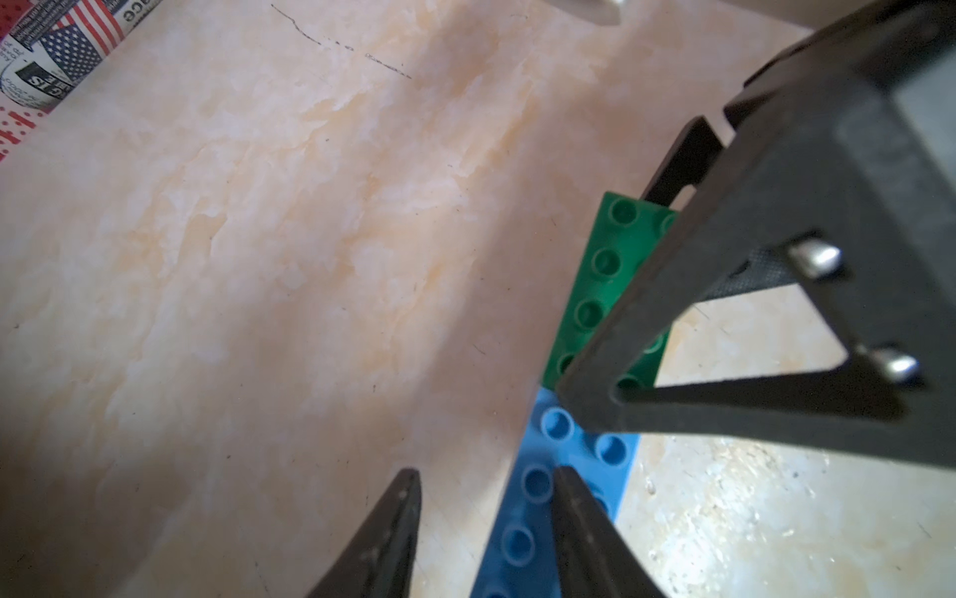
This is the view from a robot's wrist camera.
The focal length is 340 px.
The blue toy brick seen at <519, 563> sits 2 centimeters from the gripper's fingertips.
